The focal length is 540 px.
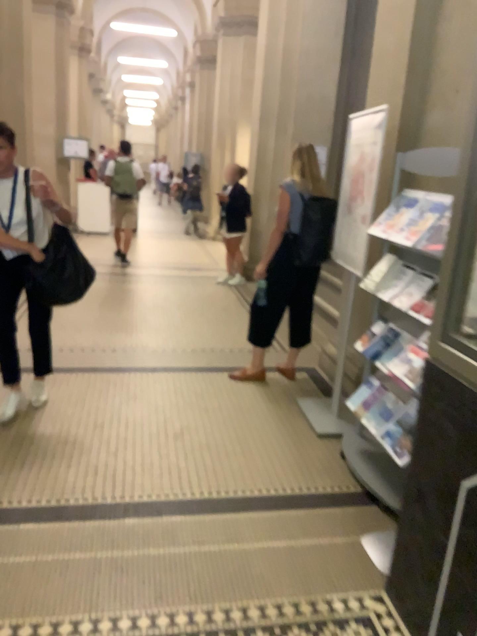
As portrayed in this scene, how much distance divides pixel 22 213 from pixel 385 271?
1.93 meters

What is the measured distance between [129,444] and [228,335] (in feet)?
6.94

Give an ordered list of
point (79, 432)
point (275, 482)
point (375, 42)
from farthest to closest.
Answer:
point (375, 42), point (79, 432), point (275, 482)

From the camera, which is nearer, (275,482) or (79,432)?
(275,482)

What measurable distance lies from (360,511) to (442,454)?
3.05 feet

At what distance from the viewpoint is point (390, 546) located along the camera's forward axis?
217 cm

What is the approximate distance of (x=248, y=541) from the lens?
7.15ft

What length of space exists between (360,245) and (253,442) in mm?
1224

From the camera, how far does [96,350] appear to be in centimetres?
425

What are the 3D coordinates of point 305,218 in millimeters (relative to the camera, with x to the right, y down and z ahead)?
(452, -614, 3578)

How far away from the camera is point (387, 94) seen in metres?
3.40

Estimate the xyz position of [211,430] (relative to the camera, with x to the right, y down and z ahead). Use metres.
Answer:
(-0.15, 0.68, 3.10)

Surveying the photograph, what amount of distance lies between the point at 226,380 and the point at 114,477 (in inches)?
55.8

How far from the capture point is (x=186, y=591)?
191 centimetres

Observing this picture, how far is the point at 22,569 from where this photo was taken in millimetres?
1949

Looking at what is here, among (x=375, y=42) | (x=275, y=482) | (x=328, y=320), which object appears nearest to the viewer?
(x=275, y=482)

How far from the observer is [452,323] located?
1655mm

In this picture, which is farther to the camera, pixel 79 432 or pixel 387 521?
pixel 79 432

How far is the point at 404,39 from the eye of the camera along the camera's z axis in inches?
126

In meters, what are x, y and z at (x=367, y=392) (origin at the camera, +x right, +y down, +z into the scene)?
(0.67, 0.42, 2.78)

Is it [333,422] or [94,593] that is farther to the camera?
[333,422]

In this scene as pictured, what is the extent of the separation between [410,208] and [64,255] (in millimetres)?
1819

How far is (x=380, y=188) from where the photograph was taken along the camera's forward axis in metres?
2.90
